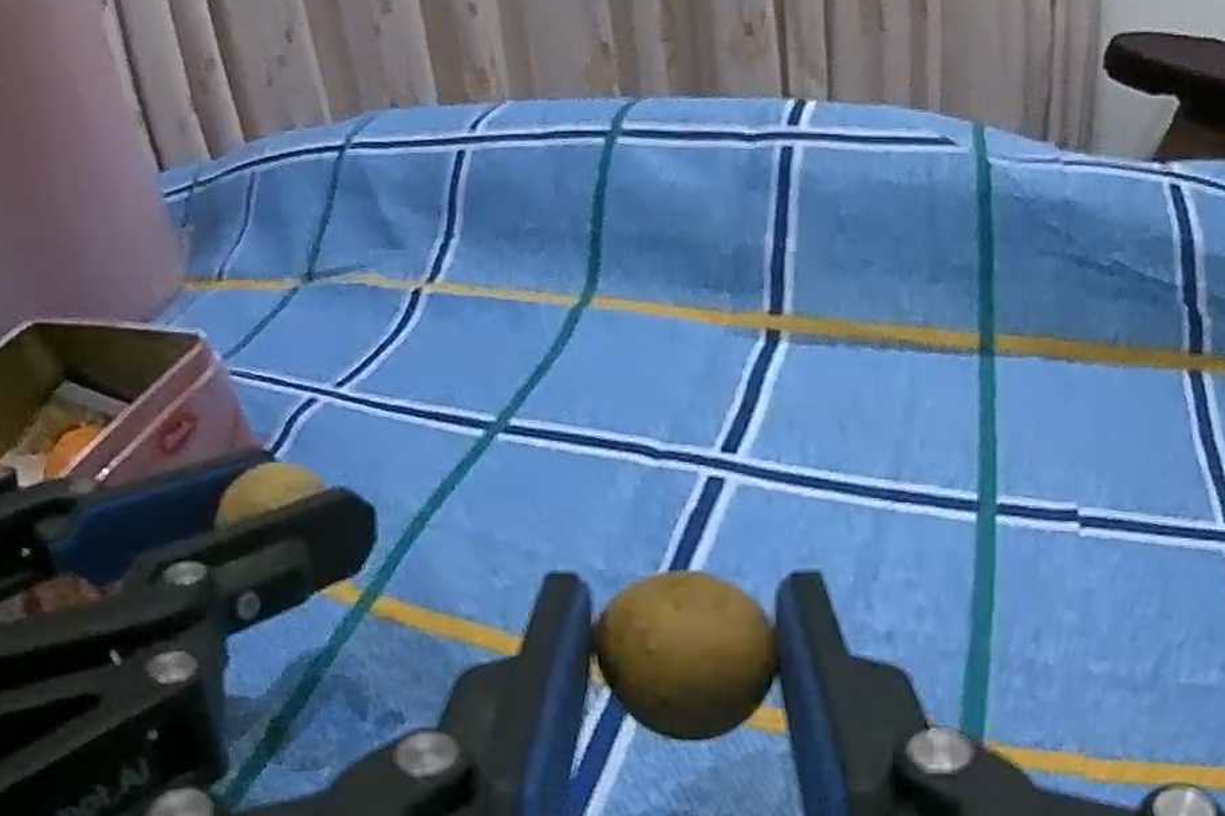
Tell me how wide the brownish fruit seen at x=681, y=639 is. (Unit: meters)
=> about 0.025 meters
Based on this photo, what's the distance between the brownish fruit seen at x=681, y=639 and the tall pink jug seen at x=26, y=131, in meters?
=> about 0.403 meters
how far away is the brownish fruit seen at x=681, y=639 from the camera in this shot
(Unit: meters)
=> about 0.111 meters
